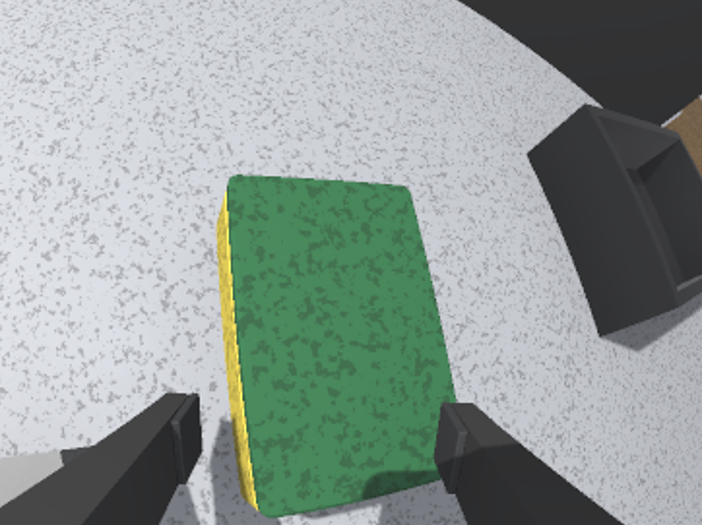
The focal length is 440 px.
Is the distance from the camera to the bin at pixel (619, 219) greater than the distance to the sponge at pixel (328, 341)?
Yes.

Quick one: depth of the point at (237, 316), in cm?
Looks like 11.3 centimetres.

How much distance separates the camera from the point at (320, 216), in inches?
5.3 inches from the camera.

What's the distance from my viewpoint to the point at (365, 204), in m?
Around 0.143 metres.

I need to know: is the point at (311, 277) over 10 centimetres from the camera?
Yes.

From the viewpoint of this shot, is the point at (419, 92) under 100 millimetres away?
No.

